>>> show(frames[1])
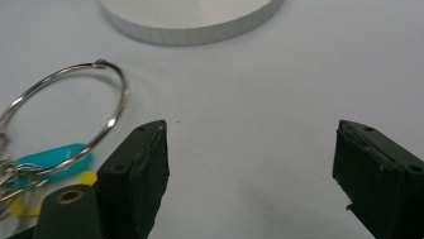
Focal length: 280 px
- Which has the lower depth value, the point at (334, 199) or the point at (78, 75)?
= point at (334, 199)
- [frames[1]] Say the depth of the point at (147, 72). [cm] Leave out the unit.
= 19.8
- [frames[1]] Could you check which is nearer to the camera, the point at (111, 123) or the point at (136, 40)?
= point at (111, 123)
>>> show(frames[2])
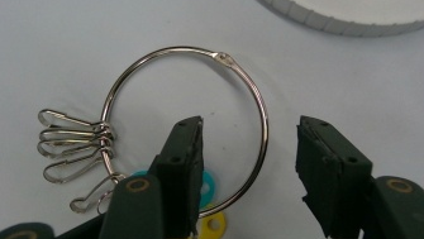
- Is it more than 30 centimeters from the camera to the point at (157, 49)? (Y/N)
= N.
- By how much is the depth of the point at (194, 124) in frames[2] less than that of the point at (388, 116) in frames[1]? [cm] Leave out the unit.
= 6.2
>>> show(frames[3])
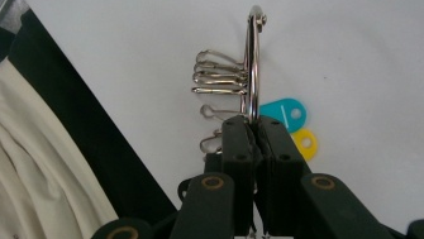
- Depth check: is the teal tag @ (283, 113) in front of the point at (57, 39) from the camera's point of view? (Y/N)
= Y.
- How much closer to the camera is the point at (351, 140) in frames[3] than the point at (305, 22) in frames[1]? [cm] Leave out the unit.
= 5.3
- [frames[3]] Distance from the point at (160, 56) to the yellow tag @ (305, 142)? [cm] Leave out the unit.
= 11.9
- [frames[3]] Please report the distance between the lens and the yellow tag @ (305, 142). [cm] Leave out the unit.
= 16.9
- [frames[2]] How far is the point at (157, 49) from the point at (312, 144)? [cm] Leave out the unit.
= 10.3
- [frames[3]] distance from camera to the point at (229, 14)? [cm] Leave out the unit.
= 18.1
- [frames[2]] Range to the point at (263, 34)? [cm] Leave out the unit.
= 14.9
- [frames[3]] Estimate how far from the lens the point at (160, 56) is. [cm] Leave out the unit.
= 20.4
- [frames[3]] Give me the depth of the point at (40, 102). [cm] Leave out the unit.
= 34.5
